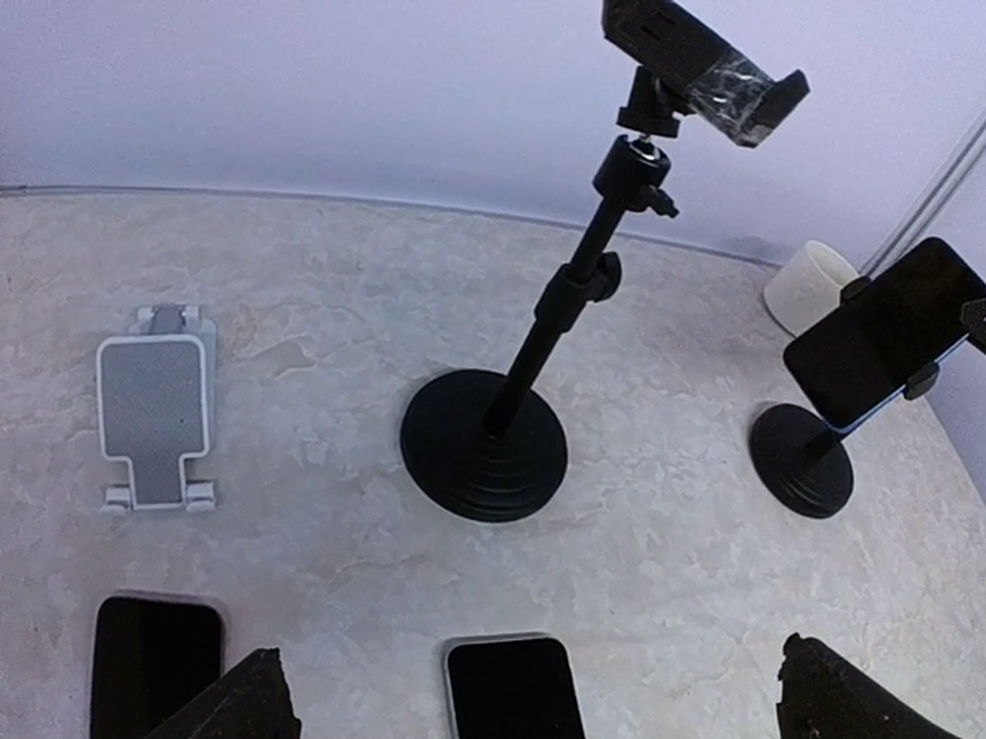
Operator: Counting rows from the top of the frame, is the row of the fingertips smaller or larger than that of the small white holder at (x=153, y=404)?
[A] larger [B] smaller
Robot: A
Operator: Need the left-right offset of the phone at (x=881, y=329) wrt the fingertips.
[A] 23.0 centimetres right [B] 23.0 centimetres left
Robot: A
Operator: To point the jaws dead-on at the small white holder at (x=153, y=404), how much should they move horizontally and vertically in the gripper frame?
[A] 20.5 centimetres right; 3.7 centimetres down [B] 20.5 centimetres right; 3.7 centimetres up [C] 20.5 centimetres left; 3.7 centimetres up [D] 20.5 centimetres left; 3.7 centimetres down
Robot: D
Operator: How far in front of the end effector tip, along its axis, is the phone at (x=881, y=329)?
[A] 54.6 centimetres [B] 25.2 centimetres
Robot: B
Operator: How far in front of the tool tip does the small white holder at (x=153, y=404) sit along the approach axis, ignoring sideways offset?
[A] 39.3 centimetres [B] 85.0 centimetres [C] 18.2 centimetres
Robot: C
